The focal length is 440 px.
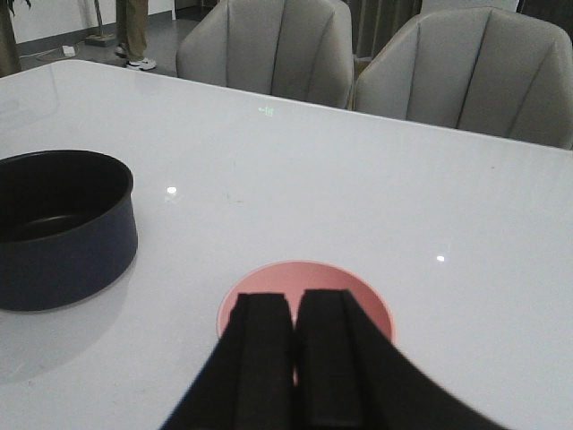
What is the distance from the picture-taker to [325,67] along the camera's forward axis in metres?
1.085

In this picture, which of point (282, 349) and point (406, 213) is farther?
point (406, 213)

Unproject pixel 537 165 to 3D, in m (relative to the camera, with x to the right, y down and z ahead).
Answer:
(0.401, -0.062, 0.703)

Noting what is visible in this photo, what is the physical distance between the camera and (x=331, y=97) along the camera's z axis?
107.5 cm

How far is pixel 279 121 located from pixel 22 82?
56.1cm

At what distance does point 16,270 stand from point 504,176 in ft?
2.089

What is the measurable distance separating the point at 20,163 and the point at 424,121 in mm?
886

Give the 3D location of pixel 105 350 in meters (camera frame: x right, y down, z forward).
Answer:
(-0.151, 0.123, 0.375)

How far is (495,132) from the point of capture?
1013 millimetres

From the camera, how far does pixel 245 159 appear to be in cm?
68.1

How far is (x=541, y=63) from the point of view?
93.5 cm

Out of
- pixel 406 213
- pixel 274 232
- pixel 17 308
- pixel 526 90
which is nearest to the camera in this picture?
pixel 17 308

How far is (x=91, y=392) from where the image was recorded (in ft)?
1.123

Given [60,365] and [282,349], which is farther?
[60,365]

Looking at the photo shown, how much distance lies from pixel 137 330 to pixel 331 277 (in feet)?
0.589

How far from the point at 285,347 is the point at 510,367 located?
365 millimetres

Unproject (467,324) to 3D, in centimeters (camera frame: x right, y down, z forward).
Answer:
(17.2, 11.2, 41.6)

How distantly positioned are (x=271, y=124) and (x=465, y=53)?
0.536m

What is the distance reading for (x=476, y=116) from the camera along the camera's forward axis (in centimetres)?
103.7

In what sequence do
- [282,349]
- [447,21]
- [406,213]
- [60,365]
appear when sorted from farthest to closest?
[447,21], [406,213], [60,365], [282,349]

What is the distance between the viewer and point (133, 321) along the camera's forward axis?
403 millimetres

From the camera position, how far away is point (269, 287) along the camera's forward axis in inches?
15.14

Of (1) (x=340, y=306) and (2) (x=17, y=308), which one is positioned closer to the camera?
(1) (x=340, y=306)
